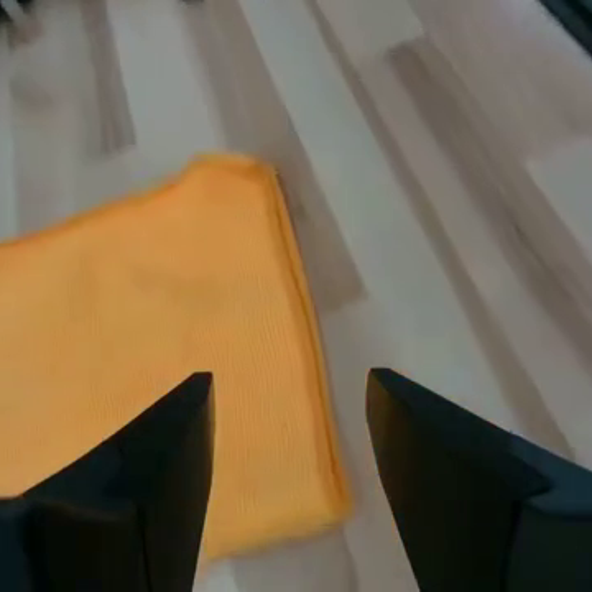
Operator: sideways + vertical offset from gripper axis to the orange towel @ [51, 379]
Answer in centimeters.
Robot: Shift 10 cm to the left and 7 cm down.
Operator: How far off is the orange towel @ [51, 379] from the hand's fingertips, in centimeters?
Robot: Something like 19 cm.
